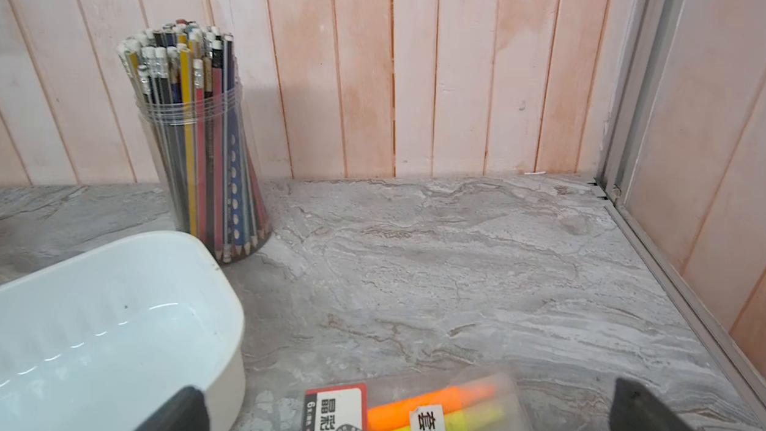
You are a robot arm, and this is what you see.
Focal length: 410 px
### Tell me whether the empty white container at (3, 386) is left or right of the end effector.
left

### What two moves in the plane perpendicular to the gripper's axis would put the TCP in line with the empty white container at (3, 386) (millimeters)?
left 269; down 159

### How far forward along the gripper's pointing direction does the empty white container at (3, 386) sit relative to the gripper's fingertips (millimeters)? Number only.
129

